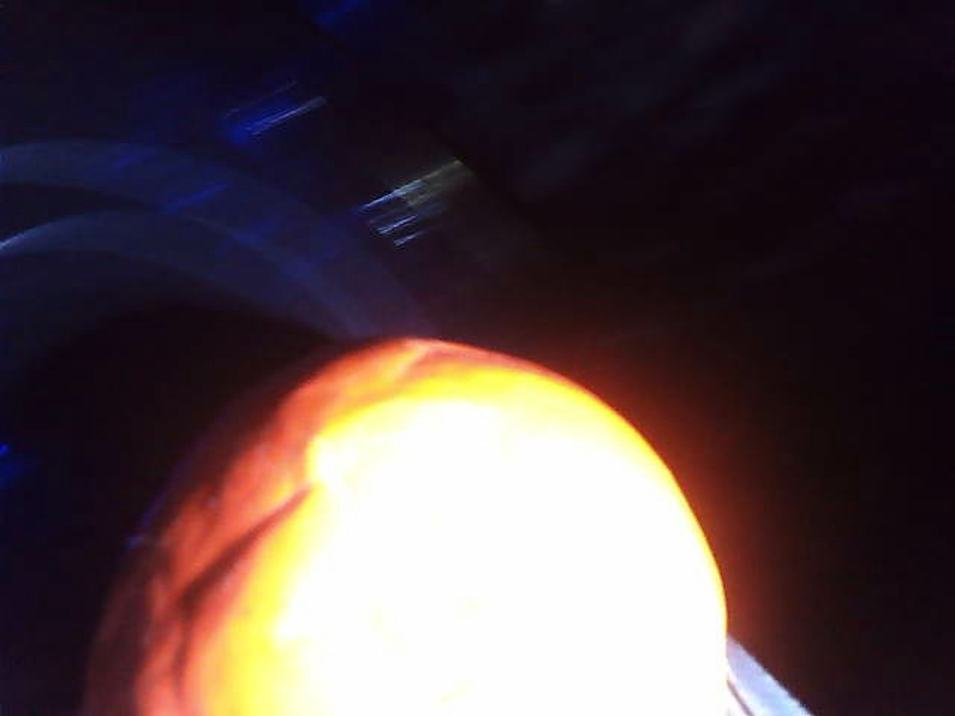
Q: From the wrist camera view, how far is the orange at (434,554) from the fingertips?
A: About 0.013 meters.
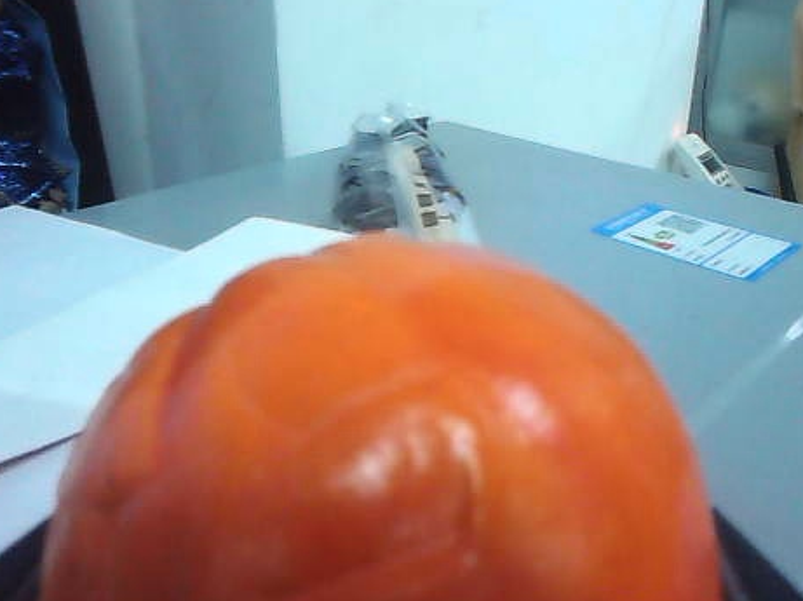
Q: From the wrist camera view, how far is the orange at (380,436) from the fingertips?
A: About 0.036 meters.
